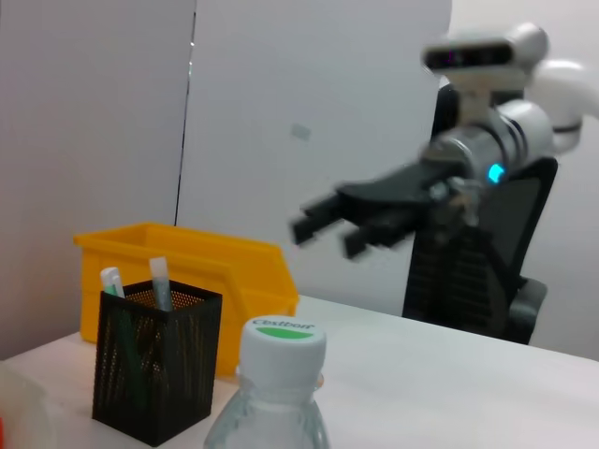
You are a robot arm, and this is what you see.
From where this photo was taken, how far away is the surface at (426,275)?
70.6 in

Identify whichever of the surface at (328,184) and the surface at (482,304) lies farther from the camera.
the surface at (482,304)

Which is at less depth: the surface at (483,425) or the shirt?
not in the image

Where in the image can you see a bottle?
(276,394)

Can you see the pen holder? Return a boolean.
true

